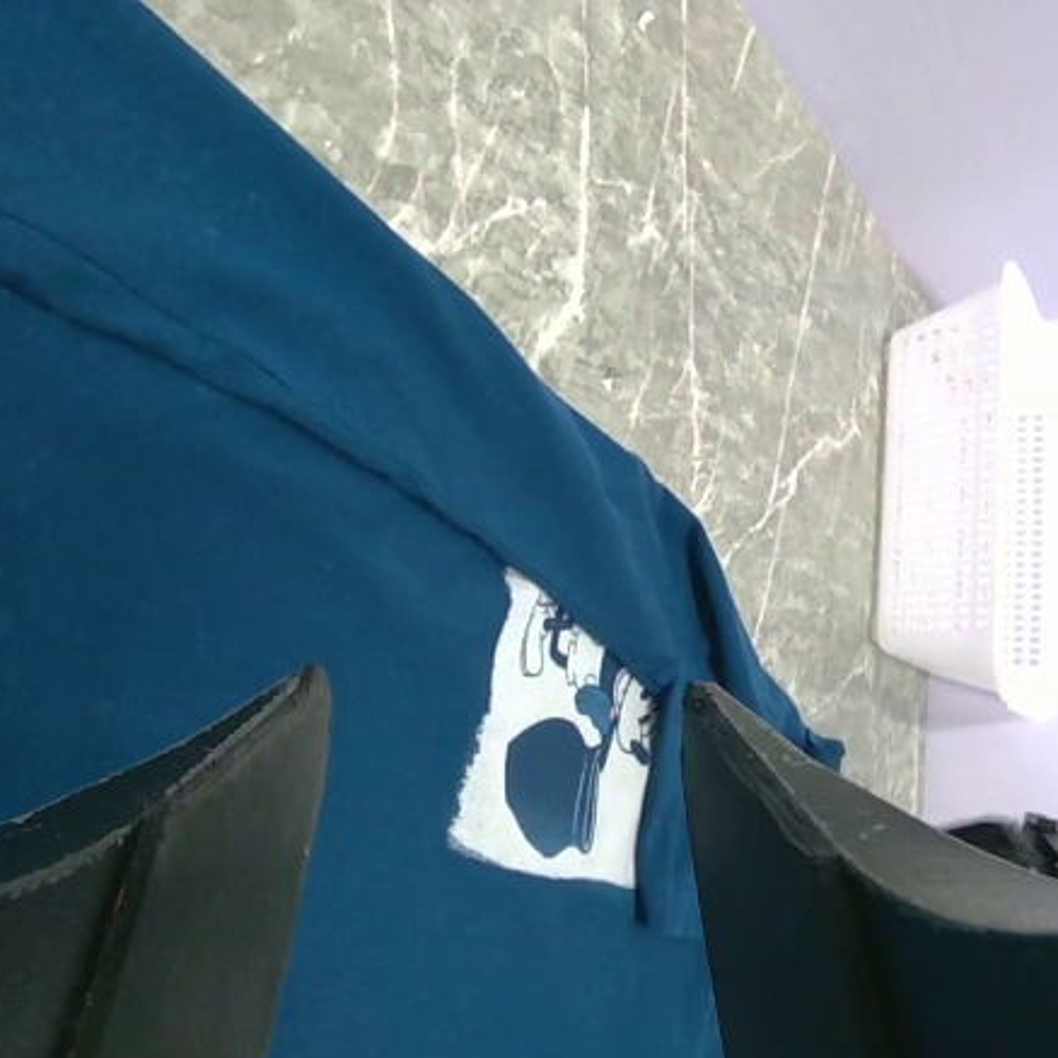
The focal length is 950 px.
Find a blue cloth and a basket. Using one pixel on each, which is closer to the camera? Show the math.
Blue cloth: at (143, 436), depth ≈ 25.8 cm
Basket: at (974, 433), depth ≈ 73.2 cm
Depths: 25.8 < 73.2
Answer: blue cloth
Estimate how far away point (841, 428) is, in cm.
71.6
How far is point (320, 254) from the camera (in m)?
0.300
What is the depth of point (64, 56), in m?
0.237
